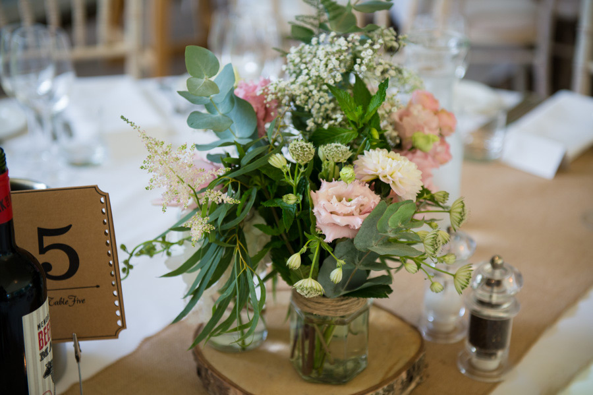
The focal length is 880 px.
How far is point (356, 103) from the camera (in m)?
0.799
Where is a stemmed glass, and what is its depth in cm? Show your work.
Location: (41, 88)
Opposite edges: (37, 25), (48, 177)
Apparent span = sqrt((48 - 37)^2 + (177 - 25)^2) = 152 px
True span: about 21.2 cm
Depth = focal length * true span / apparent span = 880 * 21.2 / 152 = 122.7 cm
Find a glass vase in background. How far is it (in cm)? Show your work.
Location: (440, 78)
Opposite edges: (433, 11), (453, 200)
Apparent span = sqrt((453 - 433)^2 + (200 - 11)^2) = 190 px
True span: about 23.2 cm
Depth = focal length * true span / apparent span = 880 * 23.2 / 190 = 107.5 cm
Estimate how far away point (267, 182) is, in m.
0.800
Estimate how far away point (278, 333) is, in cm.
92.9
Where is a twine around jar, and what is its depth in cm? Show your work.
Location: (329, 304)
Opposite edges: (292, 301), (364, 306)
Apparent span = sqrt((364 - 292)^2 + (306 - 301)^2) = 72 px
True span: about 6.6 cm
Depth = focal length * true span / apparent span = 880 * 6.6 / 72 = 80.7 cm
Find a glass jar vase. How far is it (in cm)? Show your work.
Location: (329, 337)
Opposite edges: (325, 297), (333, 383)
Apparent span = sqrt((333 - 325)^2 + (383 - 297)^2) = 86 px
True span: about 8.3 cm
Depth = focal length * true span / apparent span = 880 * 8.3 / 86 = 84.9 cm
